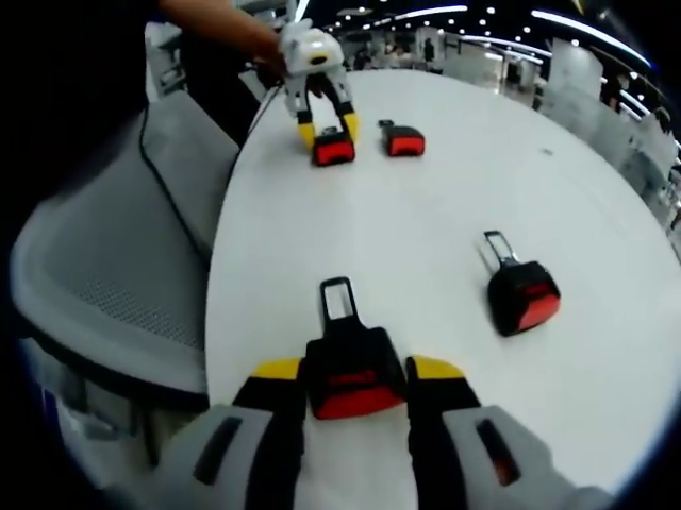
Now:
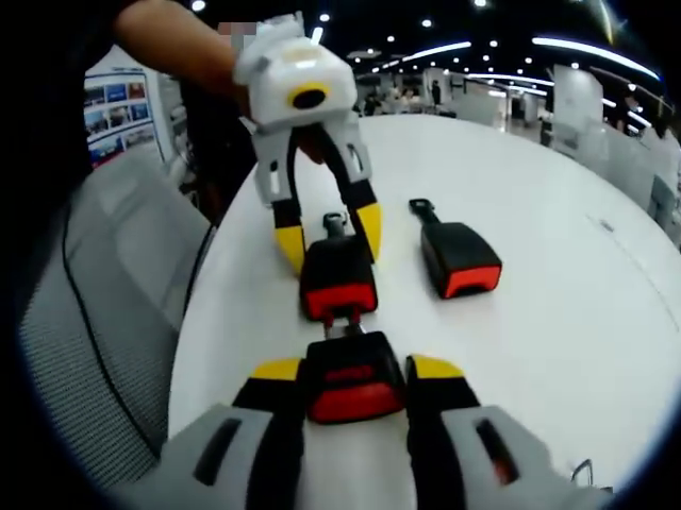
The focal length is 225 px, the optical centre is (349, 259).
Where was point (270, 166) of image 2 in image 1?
[295, 94]
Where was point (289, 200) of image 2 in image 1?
[306, 111]
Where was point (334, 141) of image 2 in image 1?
[331, 81]
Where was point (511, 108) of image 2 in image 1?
[507, 72]
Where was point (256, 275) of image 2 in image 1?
[281, 156]
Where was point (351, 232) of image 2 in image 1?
[341, 130]
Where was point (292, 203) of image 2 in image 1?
[307, 112]
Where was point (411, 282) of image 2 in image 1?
[375, 151]
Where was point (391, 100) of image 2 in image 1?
[381, 55]
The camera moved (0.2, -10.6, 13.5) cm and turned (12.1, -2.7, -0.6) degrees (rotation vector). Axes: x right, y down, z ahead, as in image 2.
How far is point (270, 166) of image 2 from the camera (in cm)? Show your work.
In image 1: (295, 94)
Lens distortion: too large to triangulate
Depth by eye: about 15.9 cm
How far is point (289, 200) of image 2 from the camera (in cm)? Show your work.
In image 1: (306, 111)
Lens distortion: too large to triangulate
Depth by eye: about 16.5 cm
